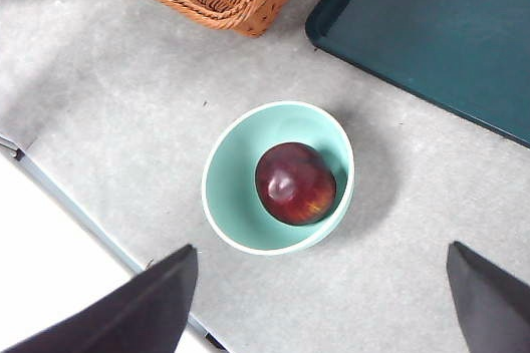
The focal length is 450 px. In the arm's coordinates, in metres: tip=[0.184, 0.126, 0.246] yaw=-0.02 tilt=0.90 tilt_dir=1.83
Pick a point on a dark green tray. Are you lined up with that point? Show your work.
Dark green tray: at (475, 30)
Going straight down, the gripper lands at: (426, 335)
Gap right in the image ≈ 0.065 m
Gap up in the image ≈ 0.242 m
Image right, in the arm's axes = (cos(yaw), sin(yaw)) = (cos(-0.02), sin(-0.02)) = (1.000, -0.020)
Image up, in the arm's axes = (-sin(yaw), cos(yaw)) = (0.020, 1.000)
Move = gap right × image right + gap up × image up = 0.065 × (1.000, -0.020) + 0.242 × (0.020, 1.000) = (0.070, 0.241) m
Goal = tip + move = (0.184, 0.126) + (0.070, 0.241) = (0.254, 0.367) m
Length of the move = √(0.070² + 0.241²) = 0.251 m
Lined up (within 0.02 m)? 0.251 ≥ 0.02, so no
